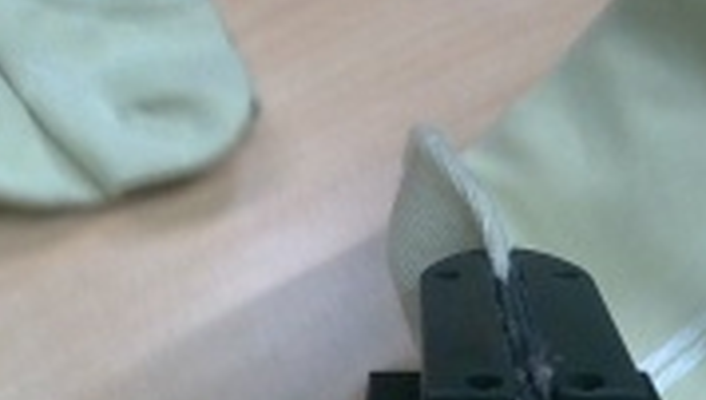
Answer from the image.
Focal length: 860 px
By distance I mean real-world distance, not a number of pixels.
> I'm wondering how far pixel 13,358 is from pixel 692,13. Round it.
about 15 cm
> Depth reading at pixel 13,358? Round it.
about 18 cm
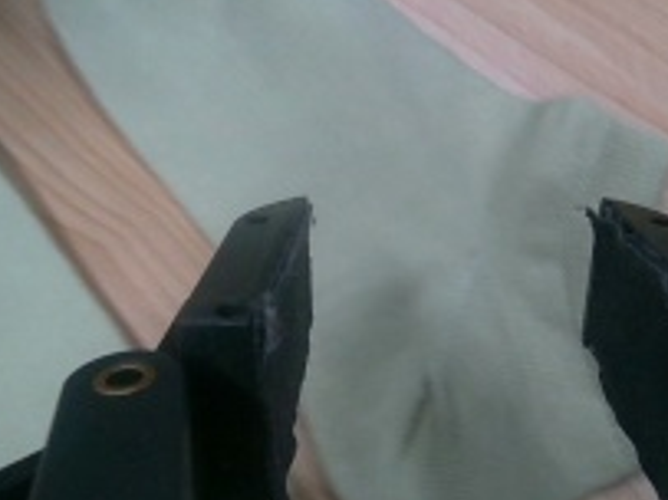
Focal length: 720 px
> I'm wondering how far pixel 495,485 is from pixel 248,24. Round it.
about 13 cm
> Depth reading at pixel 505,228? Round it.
about 16 cm
